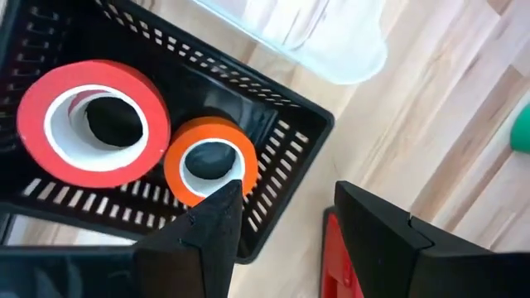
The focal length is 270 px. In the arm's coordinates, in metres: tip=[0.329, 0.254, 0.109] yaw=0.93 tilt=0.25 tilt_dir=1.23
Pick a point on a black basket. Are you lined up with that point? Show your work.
Black basket: pixel (285, 141)
Spot straight below the gripper: (255, 151)
Offset right in the image ≈ 0.021 m
Offset up in the image ≈ 0.004 m
Image right, in the arm's axes = (cos(yaw), sin(yaw)) = (cos(0.93), sin(0.93)) = (0.598, 0.802)
Image up, in the arm's axes = (-sin(yaw), cos(yaw)) = (-0.802, 0.598)
Move = offset right × image right + offset up × image up = 0.021 × (0.598, 0.802) + 0.004 × (-0.802, 0.598) = (0.009, 0.019) m
New position = tip + move = (0.329, 0.254) + (0.009, 0.019) = (0.338, 0.273) m
Length of the move = √(0.009² + 0.019²) = 0.021 m
Lined up (within 0.02 m)? 0.021 ≥ 0.02, so no
